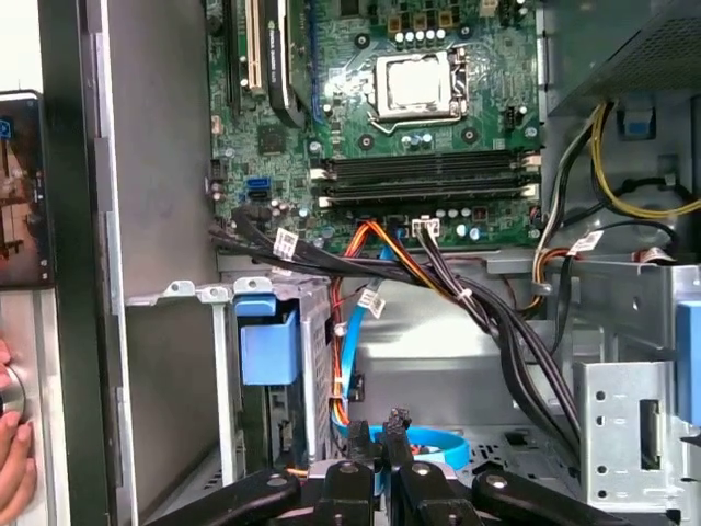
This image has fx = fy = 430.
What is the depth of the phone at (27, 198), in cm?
36.0
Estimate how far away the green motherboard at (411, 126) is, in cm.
31.7
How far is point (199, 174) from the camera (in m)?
0.318
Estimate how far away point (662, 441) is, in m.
0.170
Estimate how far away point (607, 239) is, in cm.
31.3
